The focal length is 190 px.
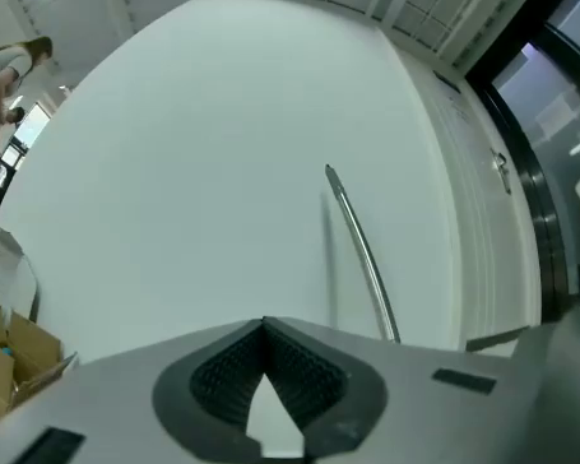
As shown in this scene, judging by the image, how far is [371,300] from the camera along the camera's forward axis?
1.325ft

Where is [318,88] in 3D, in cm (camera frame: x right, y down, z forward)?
(10.6, -47.6, 55.1)

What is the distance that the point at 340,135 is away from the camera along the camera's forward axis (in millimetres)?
508

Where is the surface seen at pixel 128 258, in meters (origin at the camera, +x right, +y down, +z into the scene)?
(-0.315, 0.056, 0.299)

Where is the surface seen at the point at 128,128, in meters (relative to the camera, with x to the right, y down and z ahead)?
(-0.424, -0.278, 0.363)

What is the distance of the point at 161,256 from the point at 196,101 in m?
0.43

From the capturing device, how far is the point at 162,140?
0.38 meters

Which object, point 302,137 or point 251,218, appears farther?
point 302,137

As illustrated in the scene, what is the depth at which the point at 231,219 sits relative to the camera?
1.224 ft

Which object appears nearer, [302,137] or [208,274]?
[208,274]

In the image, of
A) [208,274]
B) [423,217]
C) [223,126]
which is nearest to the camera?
[208,274]

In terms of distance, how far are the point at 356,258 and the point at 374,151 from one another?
0.33m

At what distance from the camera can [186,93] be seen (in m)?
0.43

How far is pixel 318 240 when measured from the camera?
408mm

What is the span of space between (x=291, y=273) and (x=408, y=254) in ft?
1.03

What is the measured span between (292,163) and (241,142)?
0.14 meters

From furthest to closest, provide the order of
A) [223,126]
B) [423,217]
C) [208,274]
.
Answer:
[423,217]
[223,126]
[208,274]

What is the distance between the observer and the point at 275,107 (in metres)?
0.48

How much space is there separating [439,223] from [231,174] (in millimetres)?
609

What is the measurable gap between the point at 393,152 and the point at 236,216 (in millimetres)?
513

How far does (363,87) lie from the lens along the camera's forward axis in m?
0.62

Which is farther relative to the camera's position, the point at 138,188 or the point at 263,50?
the point at 263,50

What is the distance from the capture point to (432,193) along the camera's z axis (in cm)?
55.2
